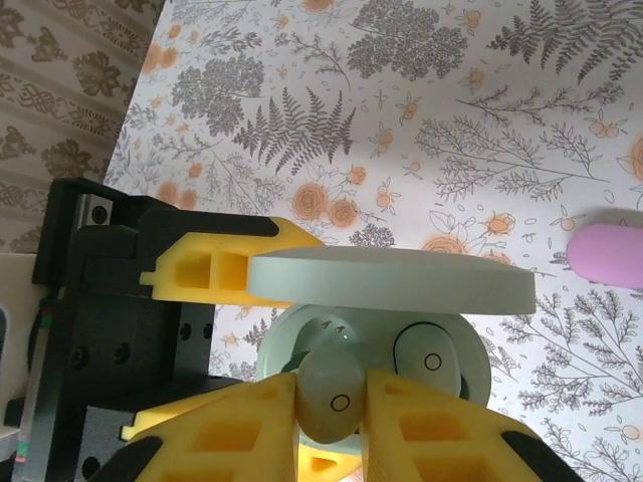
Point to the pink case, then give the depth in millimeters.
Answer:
(606, 256), 263 millimeters

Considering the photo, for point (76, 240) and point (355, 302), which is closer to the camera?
point (355, 302)

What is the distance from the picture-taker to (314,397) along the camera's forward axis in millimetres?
79

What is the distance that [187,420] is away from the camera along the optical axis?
0.07 m

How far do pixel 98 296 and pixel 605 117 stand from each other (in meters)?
0.35

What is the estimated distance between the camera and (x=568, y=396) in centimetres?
28.3

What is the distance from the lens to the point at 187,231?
0.352ft

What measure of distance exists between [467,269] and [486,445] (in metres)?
0.03

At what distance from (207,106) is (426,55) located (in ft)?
0.91

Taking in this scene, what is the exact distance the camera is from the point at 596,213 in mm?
291

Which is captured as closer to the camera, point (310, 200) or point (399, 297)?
point (399, 297)

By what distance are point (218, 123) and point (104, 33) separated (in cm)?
28.2

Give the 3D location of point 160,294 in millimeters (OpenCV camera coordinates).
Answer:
(-44, 14, 105)

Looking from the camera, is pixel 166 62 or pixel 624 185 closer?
pixel 624 185

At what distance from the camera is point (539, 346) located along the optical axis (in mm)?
296

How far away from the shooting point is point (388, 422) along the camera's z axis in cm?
6.7

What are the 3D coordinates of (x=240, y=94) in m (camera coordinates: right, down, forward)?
(-0.102, -0.177, 0.475)

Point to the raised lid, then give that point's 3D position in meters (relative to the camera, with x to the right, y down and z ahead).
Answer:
(392, 280), at (0.011, 0.007, 0.064)

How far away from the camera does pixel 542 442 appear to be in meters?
0.06
